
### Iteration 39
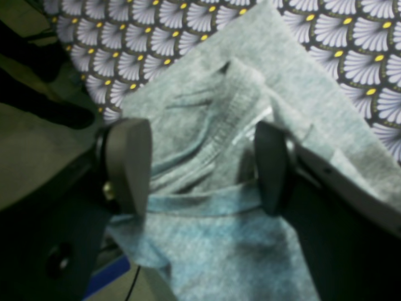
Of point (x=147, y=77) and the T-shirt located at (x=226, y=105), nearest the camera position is the T-shirt located at (x=226, y=105).
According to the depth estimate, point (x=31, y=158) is 109 cm from the camera.

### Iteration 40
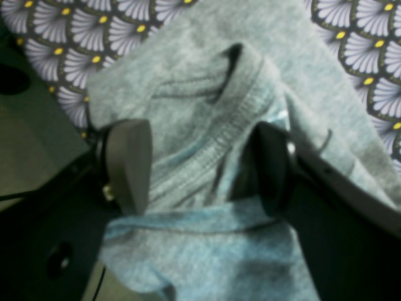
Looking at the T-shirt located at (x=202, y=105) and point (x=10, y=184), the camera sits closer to the T-shirt located at (x=202, y=105).
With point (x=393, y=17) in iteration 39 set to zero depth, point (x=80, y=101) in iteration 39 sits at 90 cm.

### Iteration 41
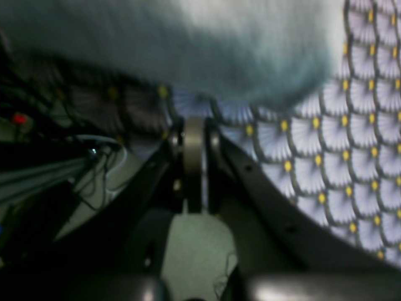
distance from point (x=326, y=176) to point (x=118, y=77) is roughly 15 cm
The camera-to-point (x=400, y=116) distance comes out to 19 cm.
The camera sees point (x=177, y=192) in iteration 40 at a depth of 12 cm.
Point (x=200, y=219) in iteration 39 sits 14 cm from the camera.
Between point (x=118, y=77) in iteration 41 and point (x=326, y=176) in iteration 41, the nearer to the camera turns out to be point (x=118, y=77) in iteration 41.
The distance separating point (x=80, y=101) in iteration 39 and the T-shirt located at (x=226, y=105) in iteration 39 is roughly 111 cm.
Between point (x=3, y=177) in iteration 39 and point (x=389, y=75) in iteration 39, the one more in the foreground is point (x=389, y=75) in iteration 39.
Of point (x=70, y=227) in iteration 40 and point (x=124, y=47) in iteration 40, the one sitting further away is point (x=124, y=47) in iteration 40.
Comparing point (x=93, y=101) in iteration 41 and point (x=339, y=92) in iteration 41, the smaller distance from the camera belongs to point (x=93, y=101) in iteration 41.
